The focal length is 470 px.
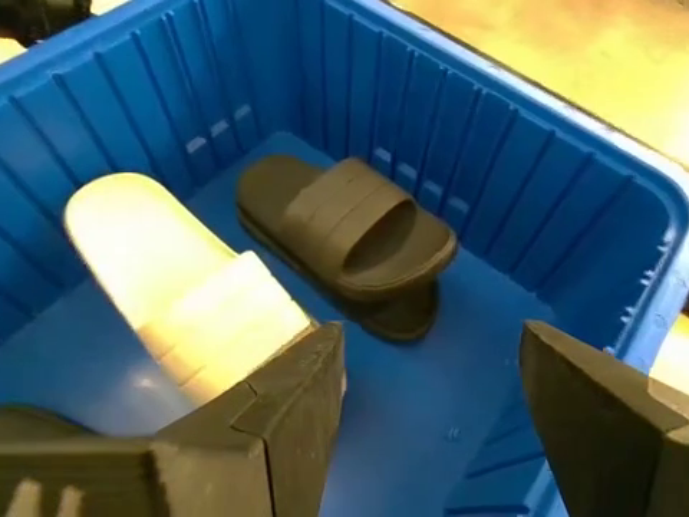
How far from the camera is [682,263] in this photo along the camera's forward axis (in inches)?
9.55

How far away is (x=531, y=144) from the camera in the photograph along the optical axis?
1.090 feet

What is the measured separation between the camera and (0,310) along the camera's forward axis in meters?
0.405

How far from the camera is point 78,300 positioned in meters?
0.446

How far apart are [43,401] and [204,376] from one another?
0.593ft

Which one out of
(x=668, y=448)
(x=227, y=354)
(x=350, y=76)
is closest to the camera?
(x=668, y=448)

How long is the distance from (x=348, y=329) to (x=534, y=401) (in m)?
0.343

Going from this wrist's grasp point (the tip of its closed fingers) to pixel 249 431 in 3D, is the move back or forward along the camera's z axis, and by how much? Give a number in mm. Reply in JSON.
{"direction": "back", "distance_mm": 47}

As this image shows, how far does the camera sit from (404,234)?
14.11 inches

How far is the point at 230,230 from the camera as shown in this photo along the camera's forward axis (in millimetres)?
495

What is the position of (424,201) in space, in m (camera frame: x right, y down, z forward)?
(0.081, -0.057, 0.462)

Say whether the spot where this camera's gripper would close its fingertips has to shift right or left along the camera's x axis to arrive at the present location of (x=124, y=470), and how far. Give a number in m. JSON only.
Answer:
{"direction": "left", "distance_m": 0.039}

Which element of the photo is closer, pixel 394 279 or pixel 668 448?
pixel 668 448

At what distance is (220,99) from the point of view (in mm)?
472

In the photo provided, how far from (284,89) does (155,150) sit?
152mm

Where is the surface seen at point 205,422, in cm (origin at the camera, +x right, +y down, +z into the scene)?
(-1.8, 2.1, 6.3)

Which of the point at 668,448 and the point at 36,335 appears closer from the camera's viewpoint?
the point at 668,448

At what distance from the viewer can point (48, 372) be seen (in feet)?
1.365

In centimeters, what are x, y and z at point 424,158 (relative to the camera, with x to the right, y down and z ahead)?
(7.4, -9.2, 42.3)

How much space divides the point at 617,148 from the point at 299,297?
11.55 inches

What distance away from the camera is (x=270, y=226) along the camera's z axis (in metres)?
0.418

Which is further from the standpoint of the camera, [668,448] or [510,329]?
[510,329]

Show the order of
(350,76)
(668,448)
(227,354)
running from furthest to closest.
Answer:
(350,76)
(227,354)
(668,448)

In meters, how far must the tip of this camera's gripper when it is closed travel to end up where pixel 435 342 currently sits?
0.330

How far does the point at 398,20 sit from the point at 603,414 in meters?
0.353

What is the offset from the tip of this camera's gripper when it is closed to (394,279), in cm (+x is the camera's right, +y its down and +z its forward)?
(1.5, -0.4, 23.3)

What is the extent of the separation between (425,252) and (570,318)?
0.151 m
